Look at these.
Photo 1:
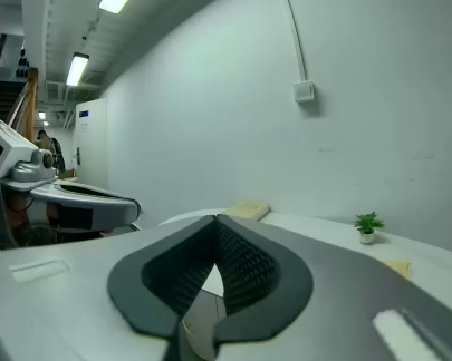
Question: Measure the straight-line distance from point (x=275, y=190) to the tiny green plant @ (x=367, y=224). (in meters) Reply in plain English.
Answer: The vector from point (x=275, y=190) to the tiny green plant @ (x=367, y=224) has a length of 0.451 meters.

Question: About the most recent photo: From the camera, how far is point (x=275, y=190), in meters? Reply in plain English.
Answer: Point (x=275, y=190) appears at a camera distance of 0.863 meters.

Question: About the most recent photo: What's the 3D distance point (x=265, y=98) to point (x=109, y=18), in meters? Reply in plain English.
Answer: As the crow flies, point (x=265, y=98) to point (x=109, y=18) is 2.051 meters.

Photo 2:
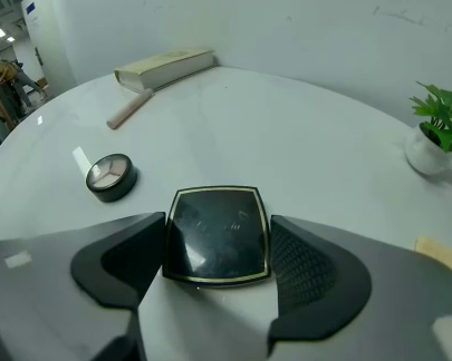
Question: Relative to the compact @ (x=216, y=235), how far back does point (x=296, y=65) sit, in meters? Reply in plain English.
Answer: Measured from the camera, point (x=296, y=65) sits behind the compact @ (x=216, y=235) by 0.173 meters.

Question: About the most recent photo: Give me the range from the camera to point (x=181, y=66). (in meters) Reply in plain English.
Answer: From where the picture was taken, point (x=181, y=66) is about 0.312 meters away.

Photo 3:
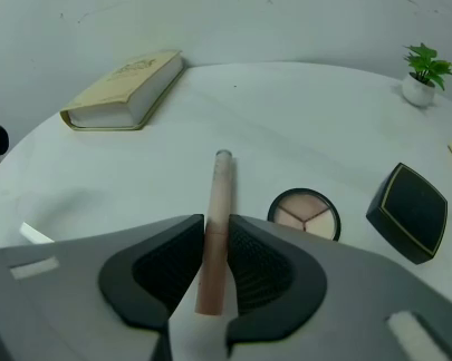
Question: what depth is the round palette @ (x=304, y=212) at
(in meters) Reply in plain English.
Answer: The distance between the camera and the round palette @ (x=304, y=212) comes out to 0.114 meters.

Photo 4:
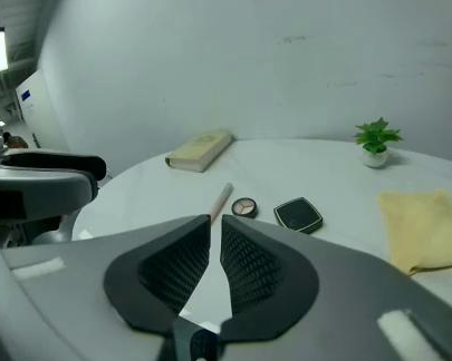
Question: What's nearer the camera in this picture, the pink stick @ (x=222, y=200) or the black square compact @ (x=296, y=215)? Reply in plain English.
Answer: Of the black square compact @ (x=296, y=215) and the pink stick @ (x=222, y=200), the one nearer the lens is the black square compact.

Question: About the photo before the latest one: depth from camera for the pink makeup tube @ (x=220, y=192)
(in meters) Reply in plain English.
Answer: The pink makeup tube @ (x=220, y=192) lies at roughly 0.137 meters from the camera.

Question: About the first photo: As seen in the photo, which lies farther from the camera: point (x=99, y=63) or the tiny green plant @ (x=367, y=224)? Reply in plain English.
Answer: Seen from the camera, of point (x=99, y=63) and the tiny green plant @ (x=367, y=224) the further one is point (x=99, y=63).

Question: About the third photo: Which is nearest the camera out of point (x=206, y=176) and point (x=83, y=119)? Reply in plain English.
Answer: When point (x=206, y=176) and point (x=83, y=119) are compared by distance to the camera, the closer is point (x=206, y=176).

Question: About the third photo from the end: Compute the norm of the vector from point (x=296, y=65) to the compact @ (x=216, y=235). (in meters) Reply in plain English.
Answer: As the crow flies, point (x=296, y=65) to the compact @ (x=216, y=235) is 0.355 meters.

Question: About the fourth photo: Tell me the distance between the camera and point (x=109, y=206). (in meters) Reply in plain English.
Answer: The distance from the camera to point (x=109, y=206) is 0.463 meters.

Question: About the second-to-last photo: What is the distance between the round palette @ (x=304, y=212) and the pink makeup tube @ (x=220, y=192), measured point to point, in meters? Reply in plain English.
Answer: A string stretched from the round palette @ (x=304, y=212) to the pink makeup tube @ (x=220, y=192) would measure 0.064 meters.

